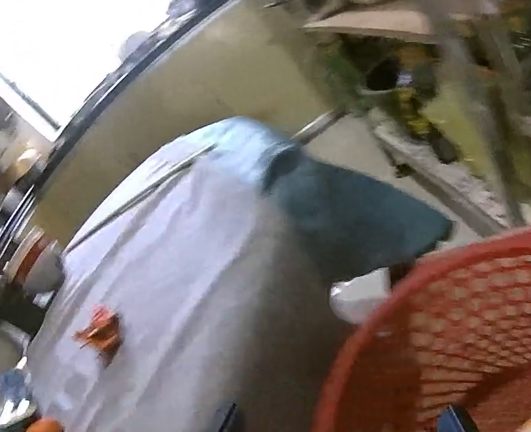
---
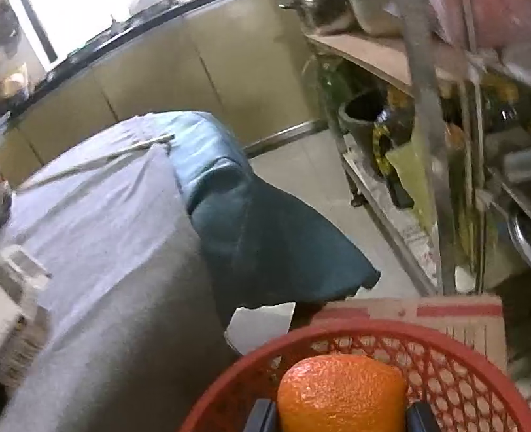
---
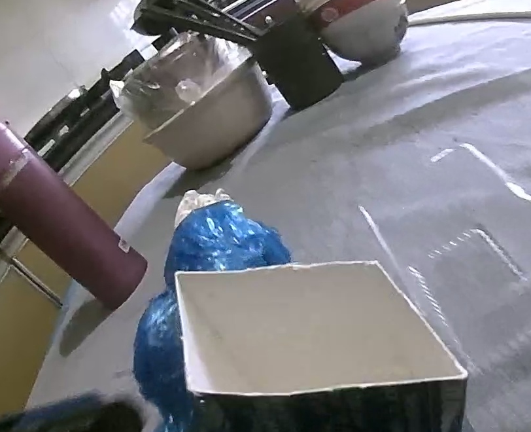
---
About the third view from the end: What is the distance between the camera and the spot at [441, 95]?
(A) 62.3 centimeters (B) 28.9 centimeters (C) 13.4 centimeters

A

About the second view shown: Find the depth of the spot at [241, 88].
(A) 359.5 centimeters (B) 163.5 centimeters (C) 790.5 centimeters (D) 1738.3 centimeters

B

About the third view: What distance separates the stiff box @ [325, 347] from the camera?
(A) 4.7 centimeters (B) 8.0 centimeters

B

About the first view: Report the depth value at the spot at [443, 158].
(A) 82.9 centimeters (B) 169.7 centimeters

A

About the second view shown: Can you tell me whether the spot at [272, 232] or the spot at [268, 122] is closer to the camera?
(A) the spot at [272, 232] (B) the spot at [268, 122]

A

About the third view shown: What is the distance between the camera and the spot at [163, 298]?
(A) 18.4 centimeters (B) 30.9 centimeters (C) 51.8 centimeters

A

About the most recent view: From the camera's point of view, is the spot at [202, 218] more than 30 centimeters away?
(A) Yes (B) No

B

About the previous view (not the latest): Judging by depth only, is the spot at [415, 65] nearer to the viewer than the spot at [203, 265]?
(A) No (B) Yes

A

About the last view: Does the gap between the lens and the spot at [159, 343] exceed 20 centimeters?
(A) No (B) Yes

A

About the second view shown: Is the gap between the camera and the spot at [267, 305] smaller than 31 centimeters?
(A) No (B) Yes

A

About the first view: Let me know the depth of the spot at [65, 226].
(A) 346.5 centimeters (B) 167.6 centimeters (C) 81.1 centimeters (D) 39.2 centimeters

B

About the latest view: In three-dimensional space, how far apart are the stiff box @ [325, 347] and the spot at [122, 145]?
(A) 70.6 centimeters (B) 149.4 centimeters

A

